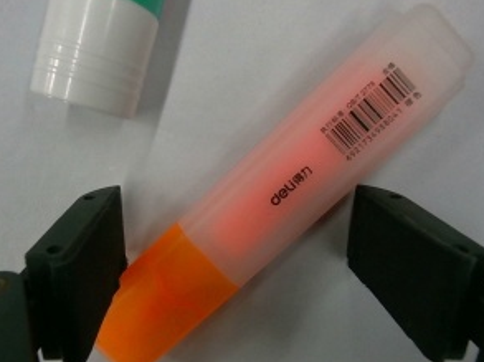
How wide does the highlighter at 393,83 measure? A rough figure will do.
Roughly 2 cm
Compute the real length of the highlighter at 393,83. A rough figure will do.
Roughly 12 cm
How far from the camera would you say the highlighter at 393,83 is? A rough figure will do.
Roughly 8 cm
